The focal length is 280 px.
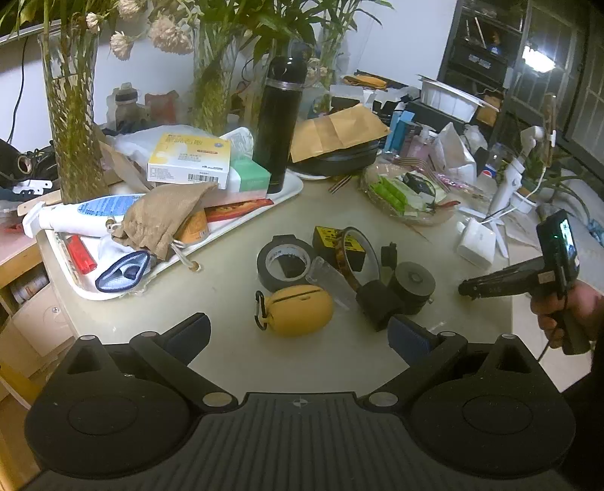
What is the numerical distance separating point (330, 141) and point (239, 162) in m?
0.184

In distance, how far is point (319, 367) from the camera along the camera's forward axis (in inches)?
10.32

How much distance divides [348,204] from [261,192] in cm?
17.5

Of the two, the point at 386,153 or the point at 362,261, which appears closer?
the point at 362,261

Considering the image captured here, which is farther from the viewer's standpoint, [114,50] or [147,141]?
[147,141]

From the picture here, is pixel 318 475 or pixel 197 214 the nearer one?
pixel 318 475

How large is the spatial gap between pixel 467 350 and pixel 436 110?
3.088 ft

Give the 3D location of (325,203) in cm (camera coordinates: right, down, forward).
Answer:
(4.9, -9.0, 51.2)

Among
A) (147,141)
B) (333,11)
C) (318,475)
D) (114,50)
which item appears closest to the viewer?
(318,475)

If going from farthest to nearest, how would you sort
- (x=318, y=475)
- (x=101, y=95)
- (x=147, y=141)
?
(x=101, y=95) > (x=147, y=141) > (x=318, y=475)

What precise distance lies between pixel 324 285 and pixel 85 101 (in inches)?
16.11

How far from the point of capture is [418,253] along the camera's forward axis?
17.50 inches

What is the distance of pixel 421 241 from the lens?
18.60 inches

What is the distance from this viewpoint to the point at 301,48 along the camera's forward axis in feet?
1.567

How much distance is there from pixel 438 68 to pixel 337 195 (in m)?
1.151

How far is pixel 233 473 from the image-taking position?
0.036m

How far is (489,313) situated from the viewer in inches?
14.25

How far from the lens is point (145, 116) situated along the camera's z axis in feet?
2.058

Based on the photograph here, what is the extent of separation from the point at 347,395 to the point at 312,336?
234mm

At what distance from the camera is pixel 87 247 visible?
0.302 meters

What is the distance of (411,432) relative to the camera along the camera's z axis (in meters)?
0.045

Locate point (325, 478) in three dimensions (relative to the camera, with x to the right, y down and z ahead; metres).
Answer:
(0.004, 0.038, 0.036)

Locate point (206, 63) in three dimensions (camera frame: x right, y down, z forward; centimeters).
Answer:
(-15.8, -32.1, 38.2)
